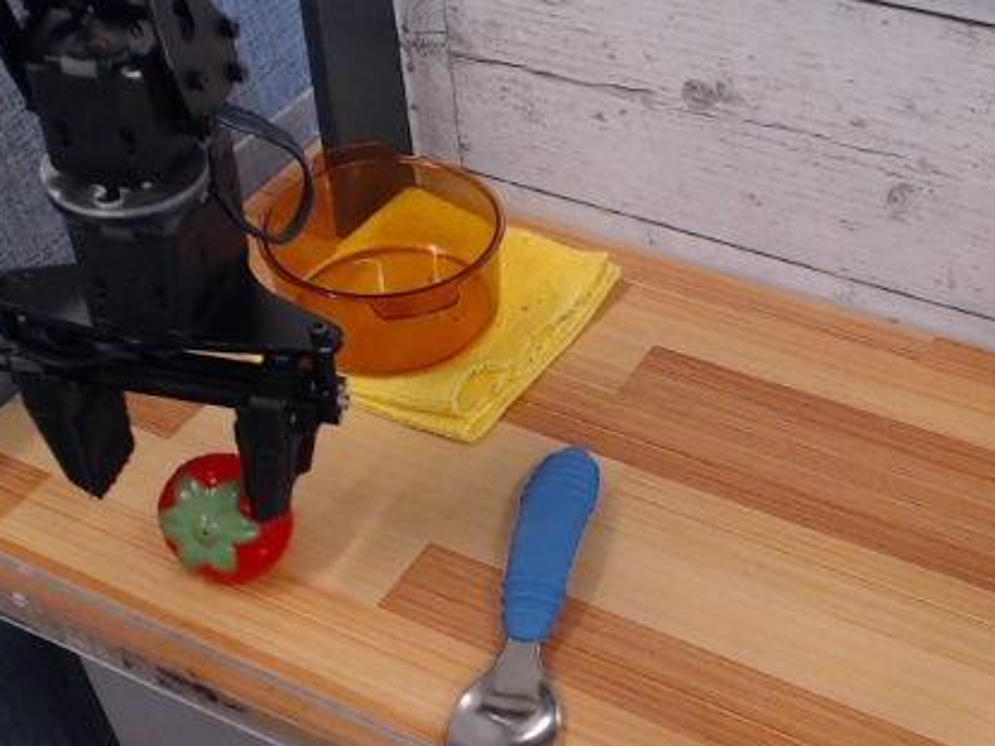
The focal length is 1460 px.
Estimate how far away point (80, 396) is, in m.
0.42
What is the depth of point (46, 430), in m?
0.42
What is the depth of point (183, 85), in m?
0.34
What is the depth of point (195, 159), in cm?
36.9
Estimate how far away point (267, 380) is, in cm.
40.0
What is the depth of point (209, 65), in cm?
35.4
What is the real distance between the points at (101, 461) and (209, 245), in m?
0.09
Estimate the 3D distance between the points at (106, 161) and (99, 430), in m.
0.11
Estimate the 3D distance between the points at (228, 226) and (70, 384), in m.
0.06
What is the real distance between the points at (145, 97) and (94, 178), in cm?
2.9
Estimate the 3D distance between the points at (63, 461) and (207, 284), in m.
0.08
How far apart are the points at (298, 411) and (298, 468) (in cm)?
4.0
